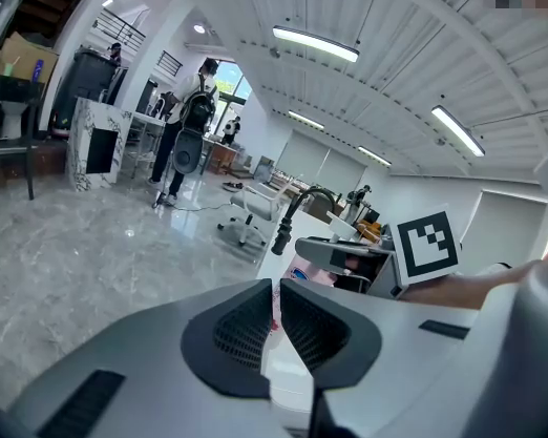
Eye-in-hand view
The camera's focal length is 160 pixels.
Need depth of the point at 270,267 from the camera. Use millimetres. 501 millimetres
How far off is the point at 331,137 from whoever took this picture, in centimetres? 401.8 centimetres
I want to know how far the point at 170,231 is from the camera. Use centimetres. 124.8 centimetres
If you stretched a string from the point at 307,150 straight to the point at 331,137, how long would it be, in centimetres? 81.3 centimetres
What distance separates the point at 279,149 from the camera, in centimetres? 453.6 centimetres
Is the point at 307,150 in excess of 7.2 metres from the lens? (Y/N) N
